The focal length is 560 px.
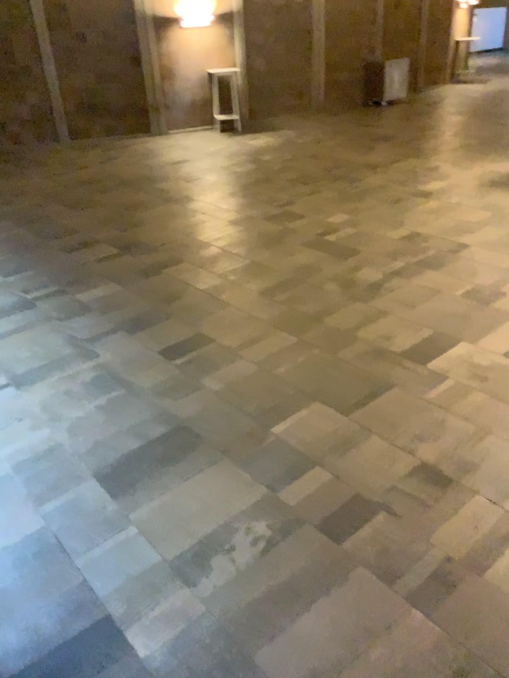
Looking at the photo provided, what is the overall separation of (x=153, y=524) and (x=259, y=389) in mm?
1177

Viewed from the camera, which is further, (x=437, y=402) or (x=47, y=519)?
(x=437, y=402)

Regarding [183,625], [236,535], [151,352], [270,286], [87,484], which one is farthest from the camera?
[270,286]

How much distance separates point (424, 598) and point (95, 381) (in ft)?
7.84

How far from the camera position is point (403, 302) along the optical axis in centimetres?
446

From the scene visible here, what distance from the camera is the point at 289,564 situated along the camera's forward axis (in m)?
2.38

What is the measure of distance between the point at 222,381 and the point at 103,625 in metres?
1.71

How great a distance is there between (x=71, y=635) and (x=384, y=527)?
137 cm

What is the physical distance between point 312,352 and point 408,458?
117cm

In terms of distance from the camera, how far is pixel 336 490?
274 centimetres

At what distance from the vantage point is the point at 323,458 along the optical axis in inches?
116

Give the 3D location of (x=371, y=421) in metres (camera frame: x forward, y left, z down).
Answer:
(3.19, -0.67, 0.51)

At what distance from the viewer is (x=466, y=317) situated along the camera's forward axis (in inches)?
164

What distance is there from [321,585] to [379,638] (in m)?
0.30

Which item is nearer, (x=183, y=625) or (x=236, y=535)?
(x=183, y=625)

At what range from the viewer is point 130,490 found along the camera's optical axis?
281 centimetres

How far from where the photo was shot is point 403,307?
14.4ft

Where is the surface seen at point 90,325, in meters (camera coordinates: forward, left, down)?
(4.40, 1.28, -0.05)

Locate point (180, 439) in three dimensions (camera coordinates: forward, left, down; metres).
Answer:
(3.14, 0.41, 0.61)

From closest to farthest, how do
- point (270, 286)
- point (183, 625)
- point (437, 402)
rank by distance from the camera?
point (183, 625) → point (437, 402) → point (270, 286)

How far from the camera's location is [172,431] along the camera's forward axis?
320 cm

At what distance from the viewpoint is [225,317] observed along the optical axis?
4395 millimetres

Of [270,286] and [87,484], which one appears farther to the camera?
[270,286]
